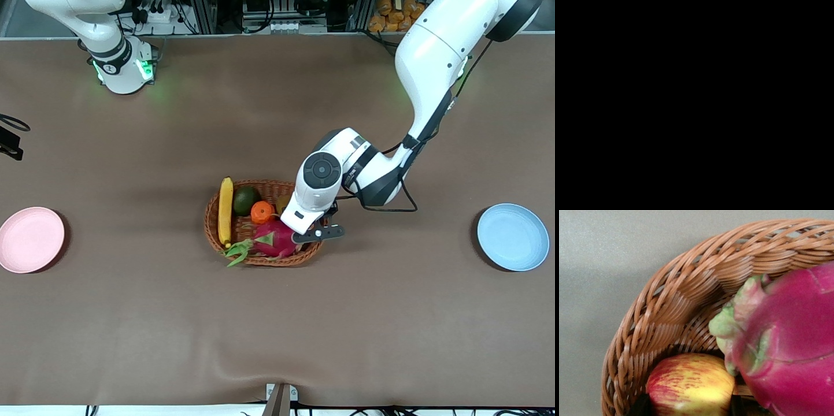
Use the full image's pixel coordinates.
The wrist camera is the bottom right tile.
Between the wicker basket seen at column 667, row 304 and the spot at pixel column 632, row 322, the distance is one inch.
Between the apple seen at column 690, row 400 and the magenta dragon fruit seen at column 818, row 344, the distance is three inches.
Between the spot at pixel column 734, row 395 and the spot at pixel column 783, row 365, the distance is two inches.
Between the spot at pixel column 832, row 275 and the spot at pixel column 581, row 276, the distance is seven inches.
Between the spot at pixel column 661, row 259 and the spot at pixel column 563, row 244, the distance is three inches.
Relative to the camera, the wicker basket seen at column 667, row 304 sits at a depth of five inches.
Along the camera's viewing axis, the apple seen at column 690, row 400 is five inches out.
